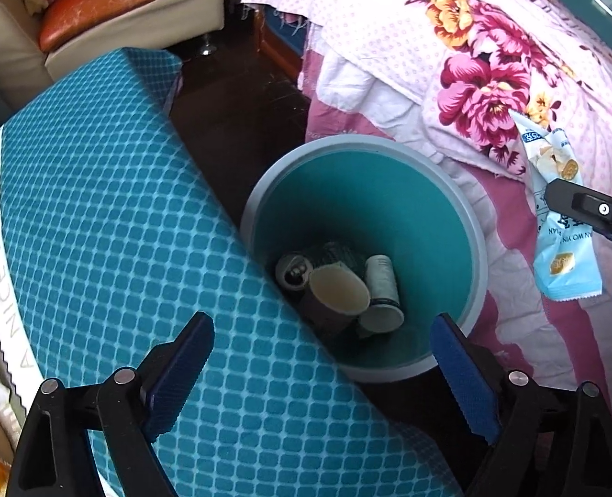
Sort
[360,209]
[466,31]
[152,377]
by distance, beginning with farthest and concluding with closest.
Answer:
1. [360,209]
2. [466,31]
3. [152,377]

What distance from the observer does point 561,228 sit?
11.9 centimetres

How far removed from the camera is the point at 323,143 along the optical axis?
10.90 inches

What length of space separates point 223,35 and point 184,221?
126.7 cm

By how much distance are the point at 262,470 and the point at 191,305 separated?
108 millimetres

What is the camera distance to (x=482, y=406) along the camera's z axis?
6.3cm

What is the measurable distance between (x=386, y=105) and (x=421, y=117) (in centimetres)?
11.7

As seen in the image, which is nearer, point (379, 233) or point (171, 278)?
point (171, 278)

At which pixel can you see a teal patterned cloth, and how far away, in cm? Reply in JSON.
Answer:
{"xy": [104, 225], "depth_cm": 17.4}

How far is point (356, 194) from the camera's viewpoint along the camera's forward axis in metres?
0.359

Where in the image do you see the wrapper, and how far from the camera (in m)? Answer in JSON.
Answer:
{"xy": [562, 234], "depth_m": 0.119}

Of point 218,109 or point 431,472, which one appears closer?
point 431,472

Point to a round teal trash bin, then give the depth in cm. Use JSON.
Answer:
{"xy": [367, 152], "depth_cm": 29.4}

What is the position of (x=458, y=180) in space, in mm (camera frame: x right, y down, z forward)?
(211, -93, 361)

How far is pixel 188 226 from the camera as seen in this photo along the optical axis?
17.8 centimetres

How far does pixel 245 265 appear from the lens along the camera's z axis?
0.175 meters

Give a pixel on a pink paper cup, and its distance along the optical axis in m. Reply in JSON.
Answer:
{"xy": [336, 298], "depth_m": 0.346}

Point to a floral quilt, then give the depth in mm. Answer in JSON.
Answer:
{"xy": [472, 47], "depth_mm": 226}

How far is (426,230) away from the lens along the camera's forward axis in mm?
337

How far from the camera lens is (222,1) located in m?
0.713

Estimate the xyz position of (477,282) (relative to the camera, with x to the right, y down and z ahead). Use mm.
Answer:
(163, 34, 246)

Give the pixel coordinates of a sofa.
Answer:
(104, 14)

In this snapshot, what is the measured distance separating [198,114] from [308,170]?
2.622 ft
